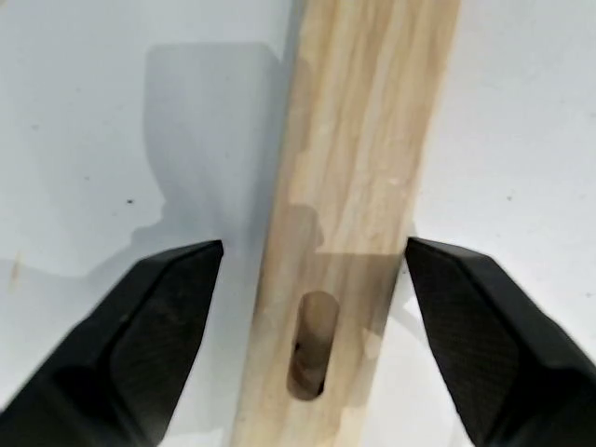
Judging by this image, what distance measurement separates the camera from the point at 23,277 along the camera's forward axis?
0.110m

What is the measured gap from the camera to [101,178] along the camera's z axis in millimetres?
103

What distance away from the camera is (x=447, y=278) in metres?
0.075

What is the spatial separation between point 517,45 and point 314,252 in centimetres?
9.5

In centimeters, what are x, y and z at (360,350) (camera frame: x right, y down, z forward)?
(1.9, 3.5, 8.9)

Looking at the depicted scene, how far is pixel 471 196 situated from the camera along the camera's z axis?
3.93 inches

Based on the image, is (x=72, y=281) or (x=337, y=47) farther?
(x=72, y=281)

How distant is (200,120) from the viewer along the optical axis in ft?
0.324

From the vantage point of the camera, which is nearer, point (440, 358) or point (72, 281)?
point (440, 358)

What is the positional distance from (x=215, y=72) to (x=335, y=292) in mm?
84

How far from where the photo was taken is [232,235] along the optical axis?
10.4cm

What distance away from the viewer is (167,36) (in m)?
0.095

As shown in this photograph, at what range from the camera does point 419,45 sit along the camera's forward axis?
0.079m

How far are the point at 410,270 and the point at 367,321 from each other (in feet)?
0.077

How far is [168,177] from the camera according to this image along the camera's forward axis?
0.335 ft

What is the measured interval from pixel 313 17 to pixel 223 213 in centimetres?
6.6

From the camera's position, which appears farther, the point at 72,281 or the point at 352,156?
the point at 72,281

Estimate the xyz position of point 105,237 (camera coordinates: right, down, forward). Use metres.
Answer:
(-0.074, 0.000, 0.106)

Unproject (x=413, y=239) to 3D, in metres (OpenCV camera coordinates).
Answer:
(0.037, 0.001, 0.093)

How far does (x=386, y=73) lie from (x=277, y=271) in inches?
2.56
